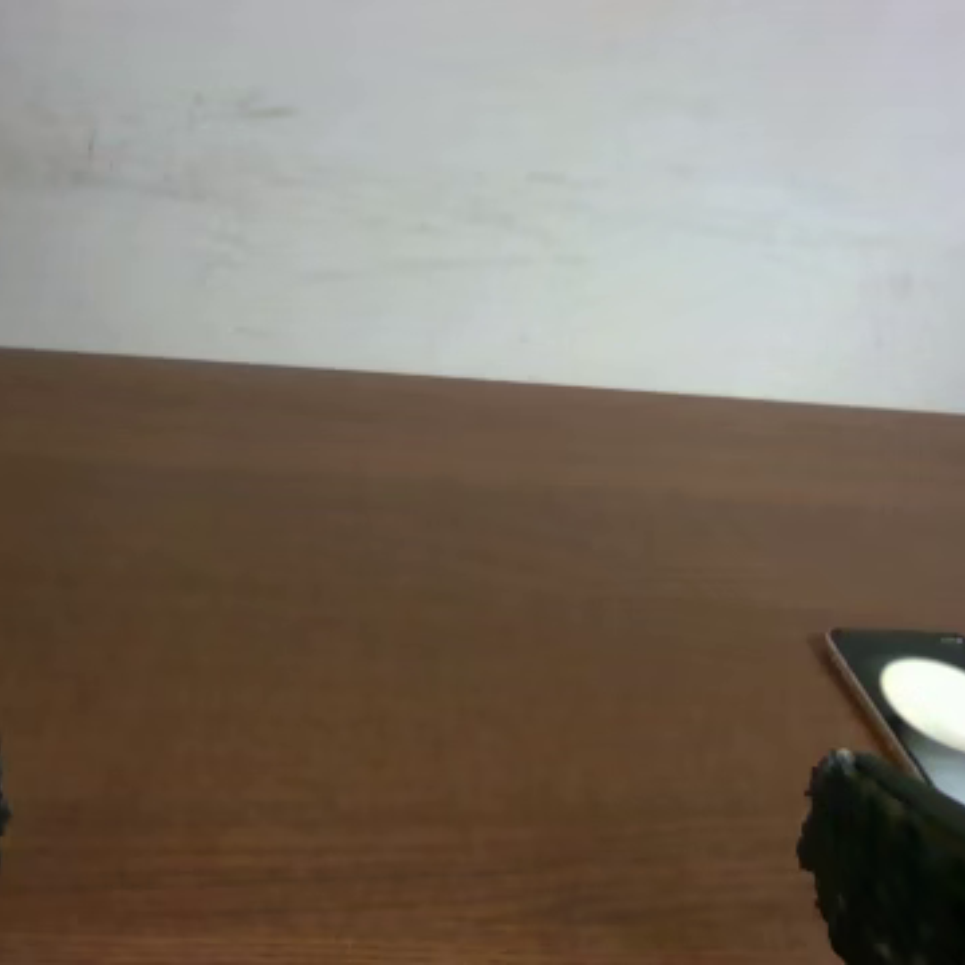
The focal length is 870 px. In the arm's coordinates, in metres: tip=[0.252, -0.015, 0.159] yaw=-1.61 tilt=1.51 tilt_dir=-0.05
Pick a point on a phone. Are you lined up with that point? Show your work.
Phone: pixel (960, 727)
Going straight down, the gripper lands: below the image
Offset right in the image ≈ 0.236 m
Offset up in the image ≈ 0.192 m
Image right, in the arm's axes = (cos(yaw), sin(yaw)) = (cos(-1.61), sin(-1.61)) = (-0.039, -0.999)
Image up, in the arm's axes = (-sin(yaw), cos(yaw)) = (0.999, -0.039)
Move = offset right × image right + offset up × image up = 0.236 × (-0.039, -0.999) + 0.192 × (0.999, -0.039) = (0.183, -0.243) m
Target = tip + move = (0.252, -0.015) + (0.183, -0.243) = (0.435, -0.258) m
Distance to move = √(0.183² + (-0.243)²) = 0.304 m
Lined up (within 0.02 m)? 0.304 ≥ 0.02, so no
